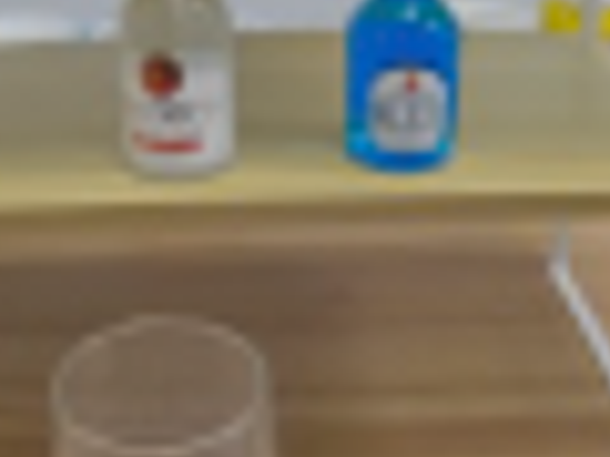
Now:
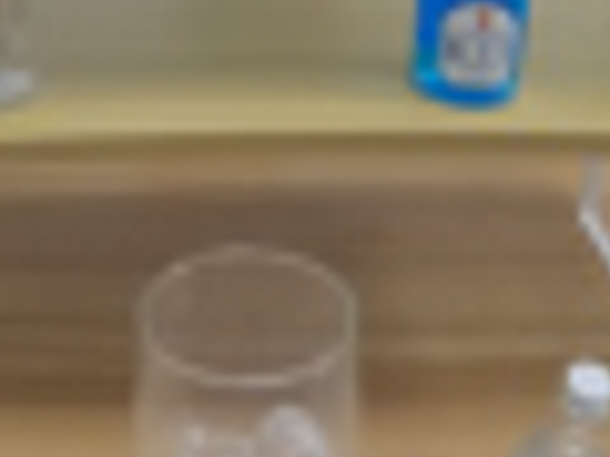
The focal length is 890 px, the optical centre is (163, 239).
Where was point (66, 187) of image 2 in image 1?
[39, 251]
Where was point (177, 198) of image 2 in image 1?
[148, 260]
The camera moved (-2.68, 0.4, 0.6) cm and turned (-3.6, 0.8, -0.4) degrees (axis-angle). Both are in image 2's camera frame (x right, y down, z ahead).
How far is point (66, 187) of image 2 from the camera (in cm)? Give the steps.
Match in image 1: (39, 251)
Lens distortion: small
Corrected for the turn = (39, 251) rotated by (3.6, -0.8, 0.4) degrees = (26, 194)
Shift in x = 26 - 66 = -40 px
Pixels from centre = 26 - 163 = -137 px
Depth = (focal length * move right - pixels from centre * move ahead) / shift = (890 * (-2.68) - (-137) * 0.6) / (-40) = (-2385.2 - (-82.2)) / (-40) = -2303 / (-40) = 57.6 cm
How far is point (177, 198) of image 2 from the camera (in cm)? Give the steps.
Match in image 1: (148, 260)
Lens distortion: small
Corrected for the turn = (148, 260) rotated by (3.6, -0.8, 0.4) degrees = (136, 204)
Shift in x = 136 - 177 = -41 px
Pixels from centre = 136 - 163 = -27 px
Depth = (focal length * move right - pixels from centre * move ahead) / shift = (890 * (-2.68) - (-27) * 0.6) / (-41) = (-2385.2 - (-16.2)) / (-41) = -2369 / (-41) = 57.8 cm
